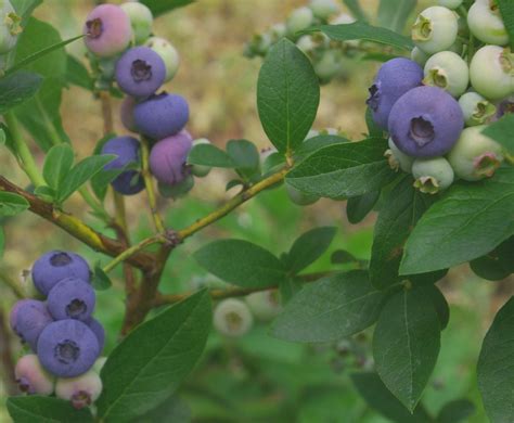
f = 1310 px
Verify: the cluster of blue blueberries @ (x=60, y=332) has smaller depth from the camera than the green leaf @ (x=51, y=86). True or false? Answer: true
Verify: the surface at (x=418, y=112) has smaller depth from the camera than the surface at (x=97, y=202). True or false? Answer: true
What's the distance from my viewpoint to the unripe green berry @ (x=475, y=155)? Answer: 27.3 cm
Compute the depth of the ripe blue blueberry @ (x=425, y=123) in camera coordinates. Answer: 26.8 cm
How far is the cluster of blue blueberries @ (x=60, y=332) located from the surface at (x=418, y=112)? Answer: 10.1 cm
Report the point-to-point distance between the unripe green berry @ (x=475, y=155) and the ripe blue blueberry @ (x=425, y=123). Answer: 1.4 cm
What's the distance to the surface at (x=511, y=195) from the camera position? Answer: 27.8 cm
Could you tell me how far apart the surface at (x=488, y=56) and the green leaf @ (x=51, y=86) really are? Answer: 14.8 cm
